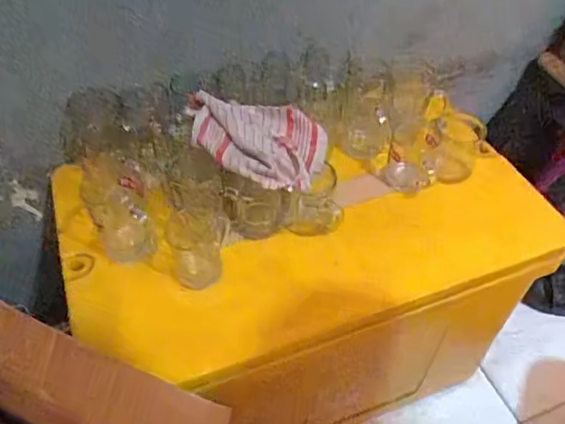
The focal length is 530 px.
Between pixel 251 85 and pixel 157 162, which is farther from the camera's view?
pixel 251 85

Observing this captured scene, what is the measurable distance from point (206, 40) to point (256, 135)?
0.677 ft

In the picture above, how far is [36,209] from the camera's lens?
91.8 centimetres

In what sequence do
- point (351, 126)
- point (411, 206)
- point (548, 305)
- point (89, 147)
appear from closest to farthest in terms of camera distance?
1. point (89, 147)
2. point (411, 206)
3. point (351, 126)
4. point (548, 305)

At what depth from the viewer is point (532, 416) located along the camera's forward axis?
3.512ft

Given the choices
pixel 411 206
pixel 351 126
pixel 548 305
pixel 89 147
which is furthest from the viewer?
pixel 548 305

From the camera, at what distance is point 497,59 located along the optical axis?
1.168m

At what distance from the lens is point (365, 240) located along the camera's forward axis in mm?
938

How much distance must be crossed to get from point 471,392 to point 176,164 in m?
0.749

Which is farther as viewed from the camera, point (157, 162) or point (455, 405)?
point (455, 405)

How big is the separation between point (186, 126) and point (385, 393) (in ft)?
2.188

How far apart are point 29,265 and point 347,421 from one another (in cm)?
67.1

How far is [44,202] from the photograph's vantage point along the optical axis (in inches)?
35.86

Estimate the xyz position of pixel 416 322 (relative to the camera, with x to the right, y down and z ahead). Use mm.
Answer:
(259, 215, 1035)

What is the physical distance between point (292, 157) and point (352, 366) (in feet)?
1.740

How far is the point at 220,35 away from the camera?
32.03 inches

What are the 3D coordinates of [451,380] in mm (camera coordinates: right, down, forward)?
(343, 342, 1085)

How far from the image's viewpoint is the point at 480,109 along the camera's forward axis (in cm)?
124.2

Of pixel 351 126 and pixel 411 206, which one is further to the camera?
pixel 351 126

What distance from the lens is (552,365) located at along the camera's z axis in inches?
43.87

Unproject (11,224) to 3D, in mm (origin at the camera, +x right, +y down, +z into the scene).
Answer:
(-469, 22, 927)

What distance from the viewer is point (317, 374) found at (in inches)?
41.29

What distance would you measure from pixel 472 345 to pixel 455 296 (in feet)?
0.420
